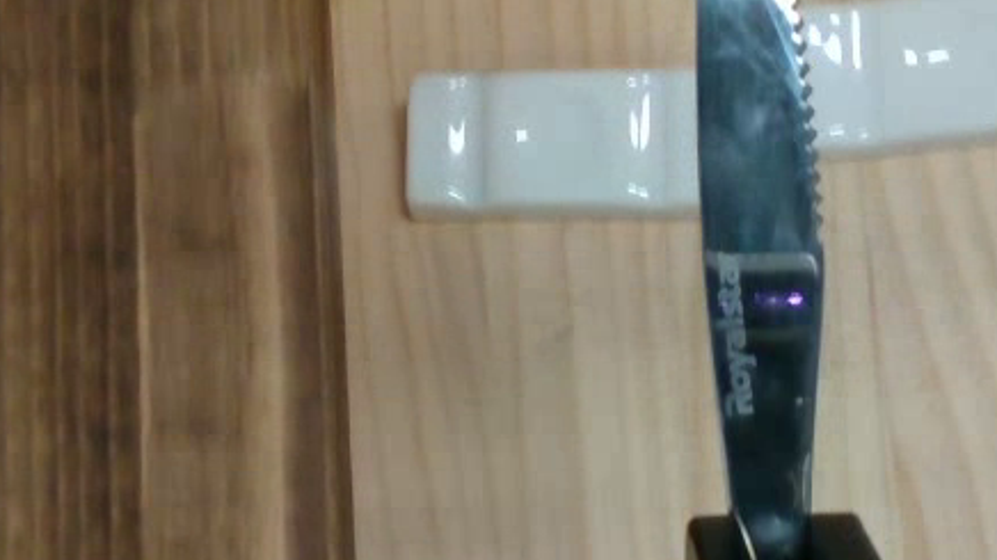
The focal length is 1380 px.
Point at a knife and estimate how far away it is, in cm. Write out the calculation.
Pixel: (760, 229)
Edges: (704, 246), (820, 240)
Apparent size = √((820 - 704)² + (246 - 240)²) = 116 px
Physical size ≈ 1.5 cm
Depth = focal length × physical size / apparent size = 1380 × 1.5 / 116 = 17.8 cm
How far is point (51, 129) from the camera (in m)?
0.368
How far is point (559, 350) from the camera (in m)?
0.445
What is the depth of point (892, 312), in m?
0.429
